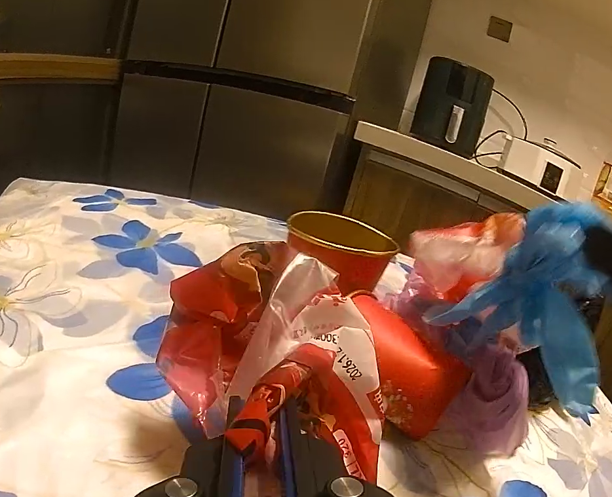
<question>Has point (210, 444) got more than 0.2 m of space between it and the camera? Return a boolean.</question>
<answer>False</answer>
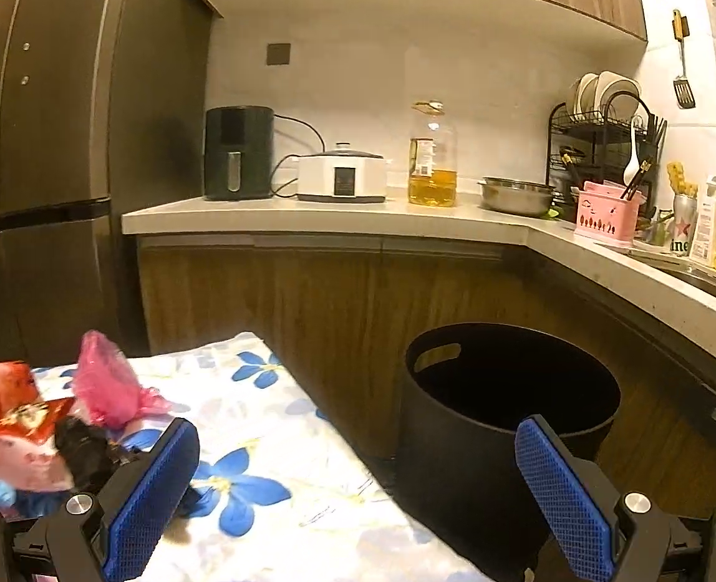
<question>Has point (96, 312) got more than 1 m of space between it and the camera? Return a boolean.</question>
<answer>False</answer>
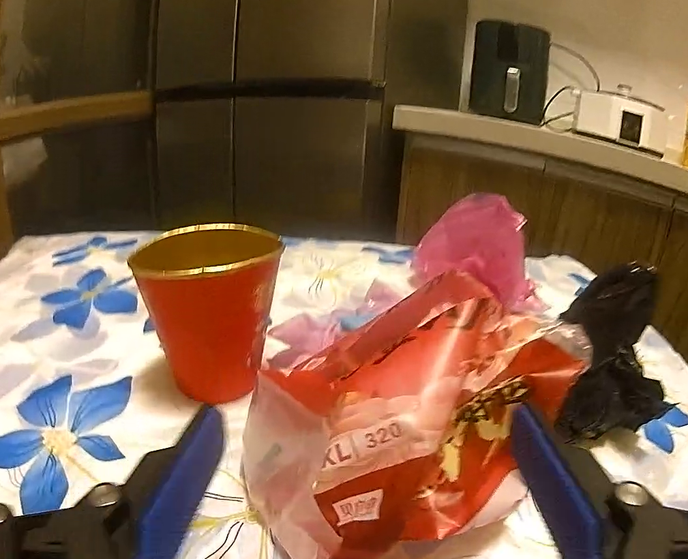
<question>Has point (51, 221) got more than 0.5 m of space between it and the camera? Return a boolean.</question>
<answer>True</answer>
